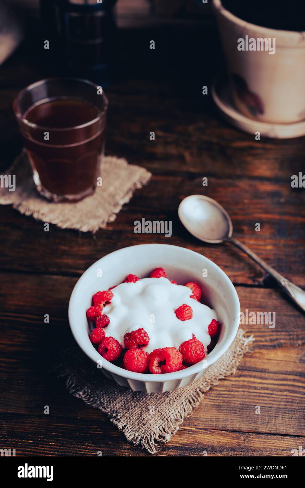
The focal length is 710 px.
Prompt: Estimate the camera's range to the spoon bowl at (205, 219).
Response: 629 mm

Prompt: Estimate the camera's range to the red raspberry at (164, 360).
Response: 481 mm

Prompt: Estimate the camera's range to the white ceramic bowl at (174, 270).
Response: 549 mm

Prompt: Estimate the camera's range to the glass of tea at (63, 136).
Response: 610 mm

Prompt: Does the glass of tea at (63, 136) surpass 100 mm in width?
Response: nope

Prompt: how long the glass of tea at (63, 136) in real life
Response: 113 mm

